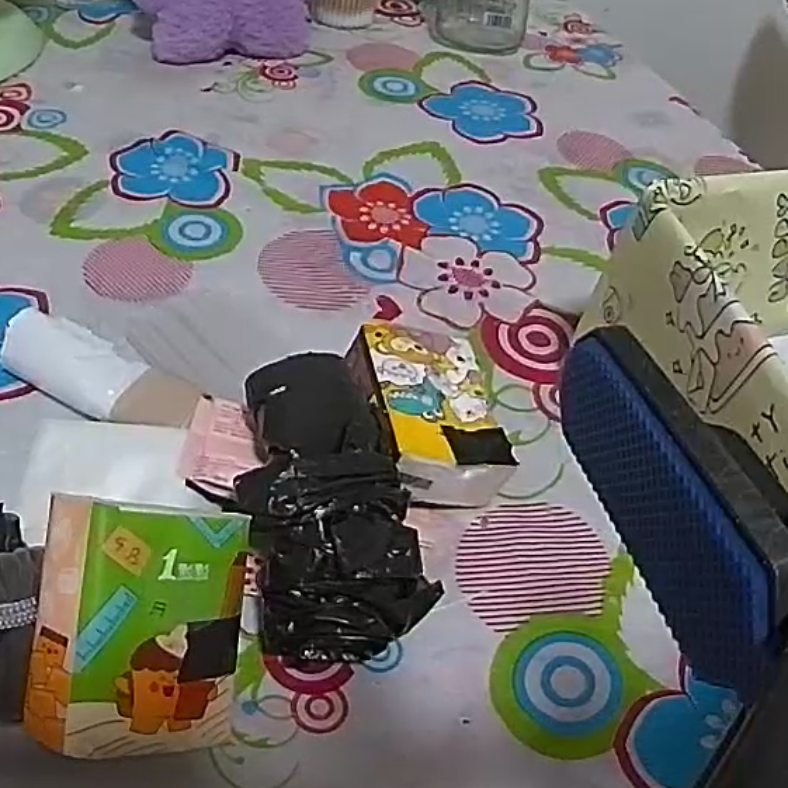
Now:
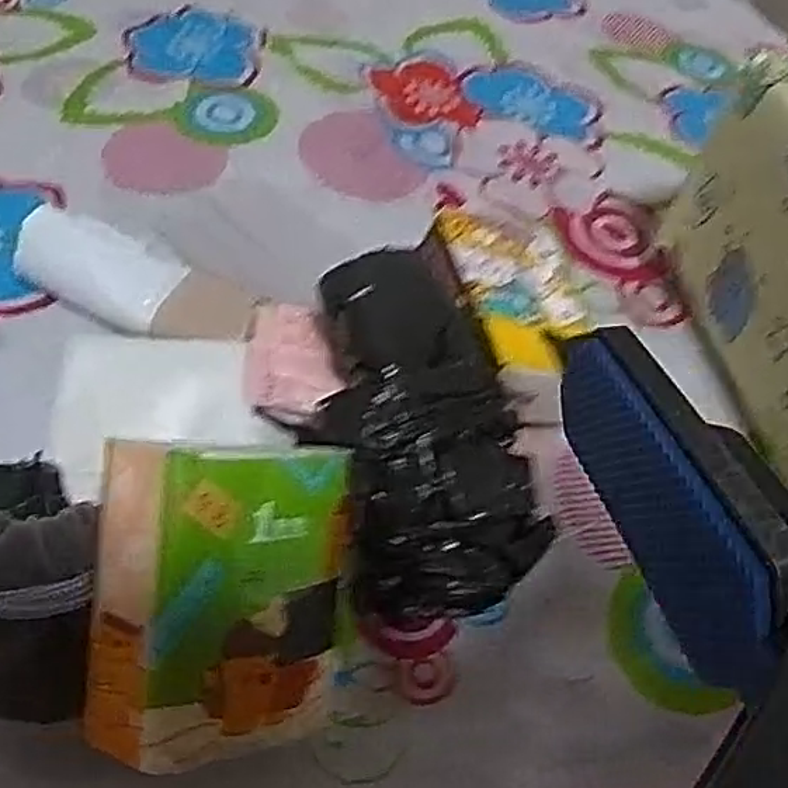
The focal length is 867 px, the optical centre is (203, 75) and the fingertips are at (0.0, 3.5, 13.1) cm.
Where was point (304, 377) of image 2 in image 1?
[231, 458]
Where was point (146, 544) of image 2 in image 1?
[75, 574]
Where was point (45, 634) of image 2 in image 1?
out of view
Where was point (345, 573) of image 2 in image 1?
[247, 616]
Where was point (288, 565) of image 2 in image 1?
[191, 601]
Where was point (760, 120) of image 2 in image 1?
[650, 241]
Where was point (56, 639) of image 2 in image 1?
[7, 649]
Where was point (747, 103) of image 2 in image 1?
[642, 225]
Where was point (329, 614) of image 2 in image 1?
[230, 646]
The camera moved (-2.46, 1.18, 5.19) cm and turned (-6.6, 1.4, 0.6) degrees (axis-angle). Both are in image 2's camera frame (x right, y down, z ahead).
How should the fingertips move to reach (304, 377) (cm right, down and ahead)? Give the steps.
Same point in image 1: (231, 458)
Lens distortion: noticeable, but triangulation still works here
Without the rotation = (231, 458) rotated by (6.6, -1.4, -0.6) degrees = (212, 344)
Disparity in x = 212 - 304 = -92 px
Pixels from centre = 212 - 203 = 9 px
Depth = (focal length * move right - pixels from centre * move ahead) / disparity = (867 * (-2.46) - 9 * 5.19) / (-92) = (-2132.82 - 46.71) / (-92) = -2179.53 / (-92) = 23.7 cm
Right of the camera: about 2.9 cm
Down from the camera: about 8.7 cm
From the fingertips = (right, down, depth) - fingertips = (2.9, 8.7, 23.7) - (0.0, 3.5, 13.1) = (2.9, 5.2, 10.6) cm
If I closed now, would that point be between the fingertips? no
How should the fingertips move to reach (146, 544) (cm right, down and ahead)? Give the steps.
Same point in image 1: (75, 574)
Lens distortion: too large to triangulate
Depth: about 15.2 cm
Right of the camera: about -1.1 cm
Down from the camera: about 9.2 cm
From the fingertips = (right, down, depth) - fingertips = (-1.1, 9.2, 15.2) - (0.0, 3.5, 13.1) = (-1.1, 5.7, 2.1) cm
If I closed now, would that point be between the fingertips? no
